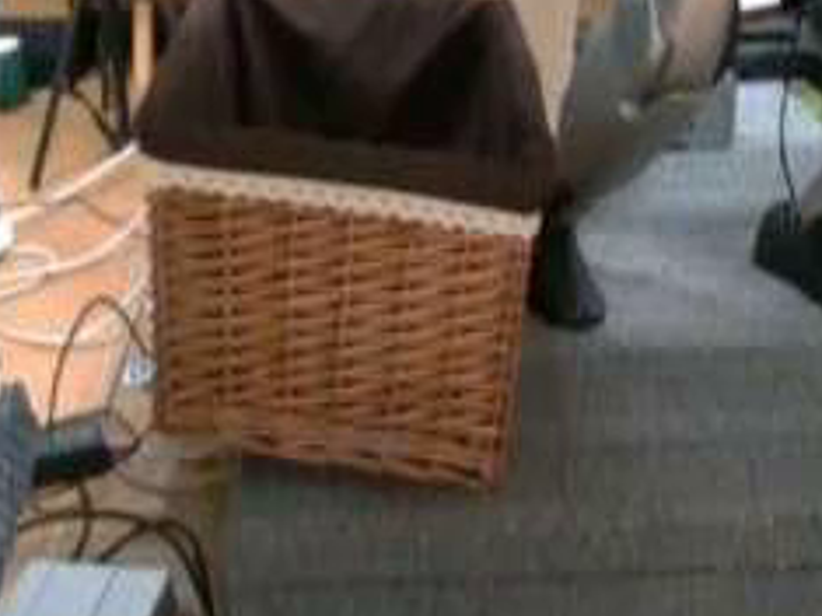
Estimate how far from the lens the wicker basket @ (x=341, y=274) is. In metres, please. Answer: Around 0.87 metres.
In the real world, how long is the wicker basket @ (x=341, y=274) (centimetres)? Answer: I make the wicker basket @ (x=341, y=274) about 29 centimetres.
